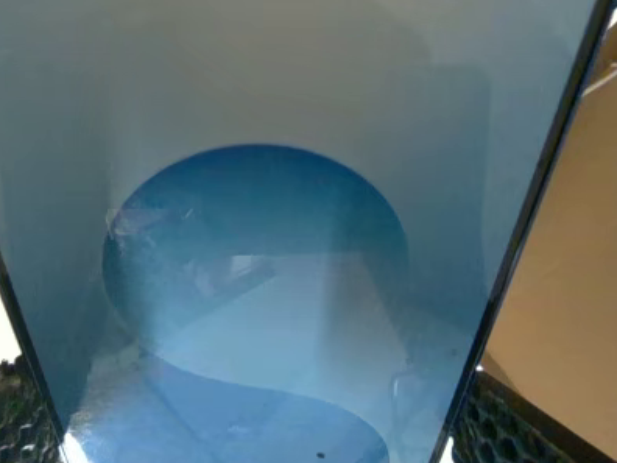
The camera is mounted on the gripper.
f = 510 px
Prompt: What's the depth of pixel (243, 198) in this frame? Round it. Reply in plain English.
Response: That's 7 cm.

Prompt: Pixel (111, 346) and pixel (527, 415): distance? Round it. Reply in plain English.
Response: Estimated: 6 cm.

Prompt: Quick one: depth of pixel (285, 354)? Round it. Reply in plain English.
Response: The depth is 8 cm.

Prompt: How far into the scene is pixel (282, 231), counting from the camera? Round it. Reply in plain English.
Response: Estimated at 7 cm.

